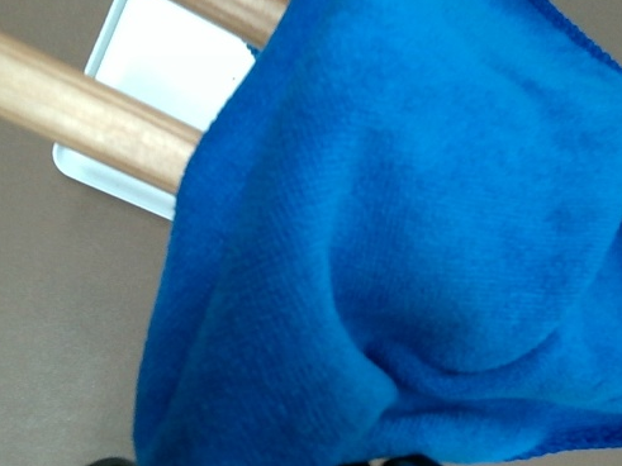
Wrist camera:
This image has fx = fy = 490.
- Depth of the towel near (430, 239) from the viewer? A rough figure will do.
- 10 centimeters.
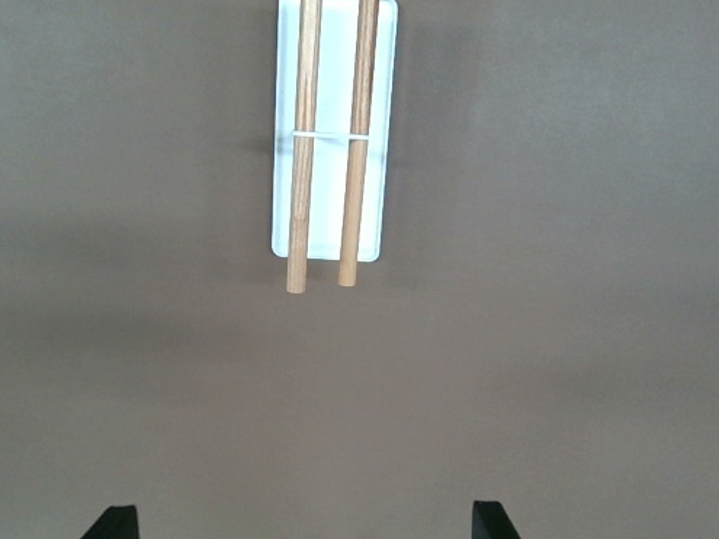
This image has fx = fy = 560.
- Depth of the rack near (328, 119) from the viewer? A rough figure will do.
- 52 centimeters.
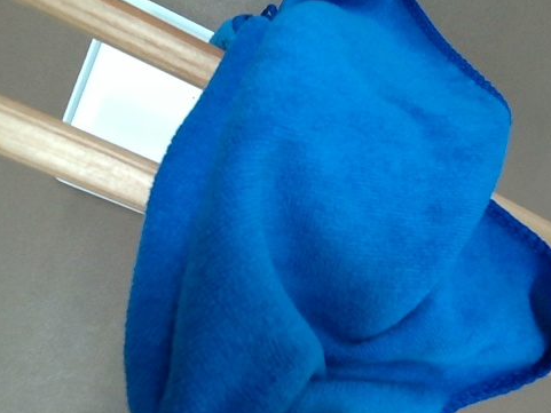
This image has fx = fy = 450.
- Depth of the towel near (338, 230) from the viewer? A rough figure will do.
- 13 centimeters.
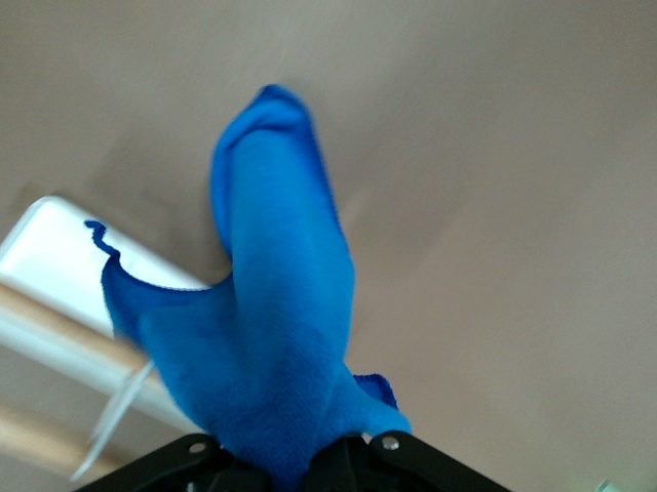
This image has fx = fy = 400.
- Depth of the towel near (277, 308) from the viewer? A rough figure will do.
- 15 centimeters.
